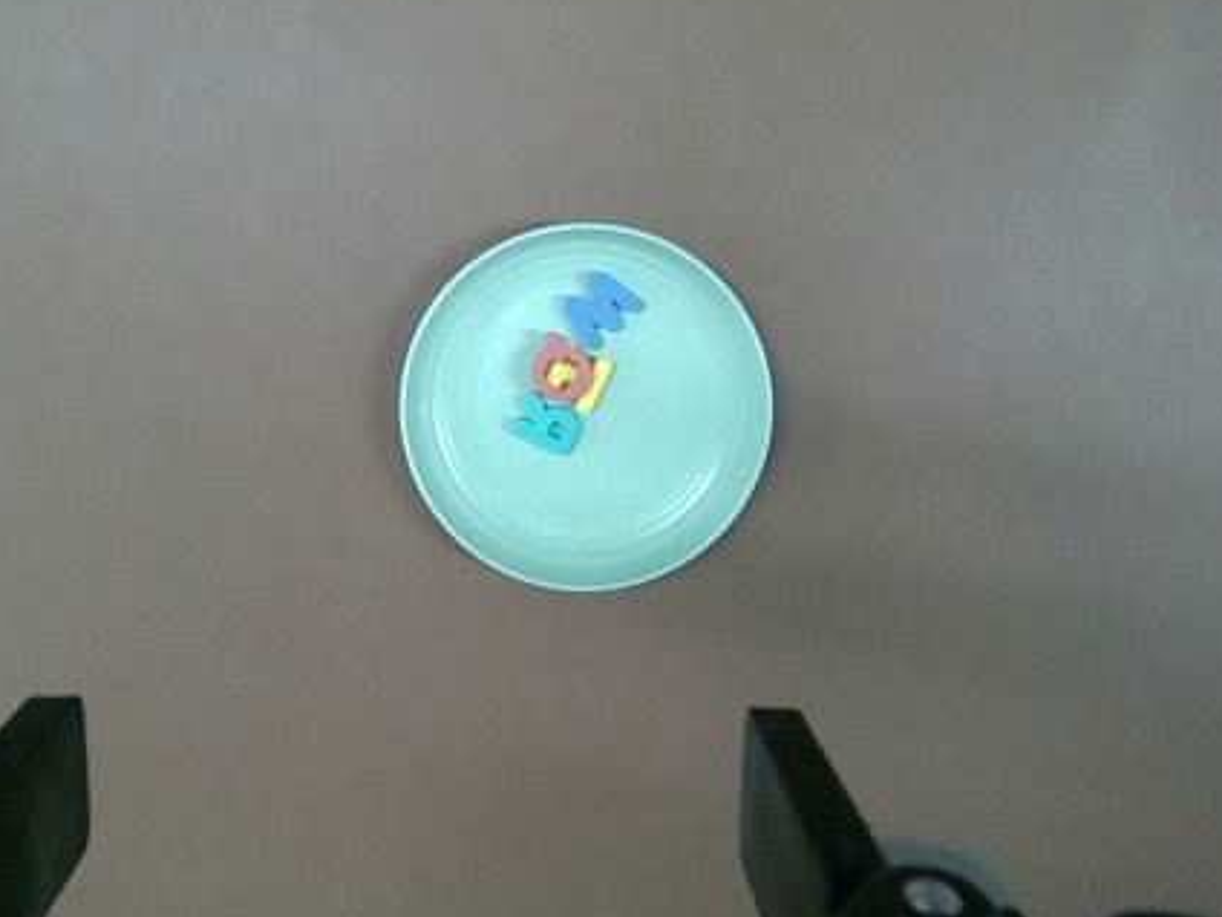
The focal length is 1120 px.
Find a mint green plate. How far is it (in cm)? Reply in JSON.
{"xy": [667, 459], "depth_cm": 61.6}
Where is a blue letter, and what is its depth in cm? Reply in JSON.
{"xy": [589, 315], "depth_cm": 61.1}
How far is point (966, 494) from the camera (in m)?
0.621
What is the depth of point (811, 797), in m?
0.124
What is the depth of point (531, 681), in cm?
64.0
